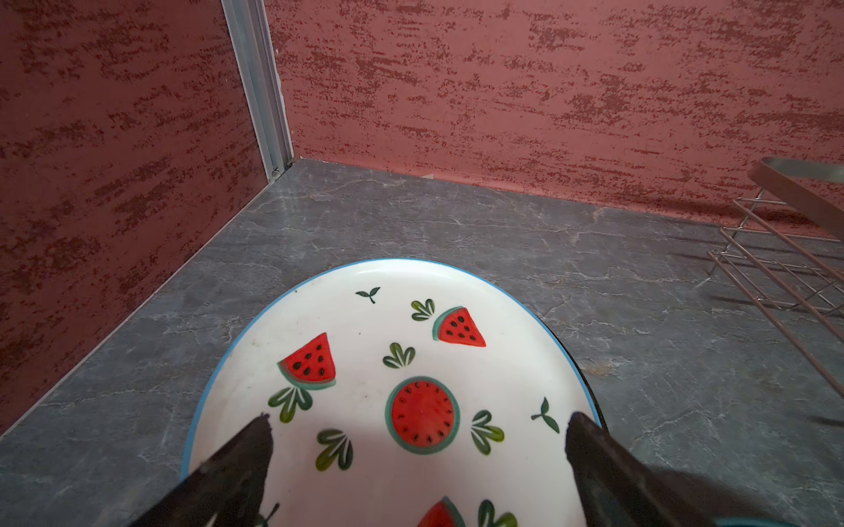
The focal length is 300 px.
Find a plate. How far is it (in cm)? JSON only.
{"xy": [417, 387], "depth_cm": 17.7}
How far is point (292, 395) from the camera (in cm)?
16.4
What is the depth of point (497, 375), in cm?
18.8
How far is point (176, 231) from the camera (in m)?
0.325
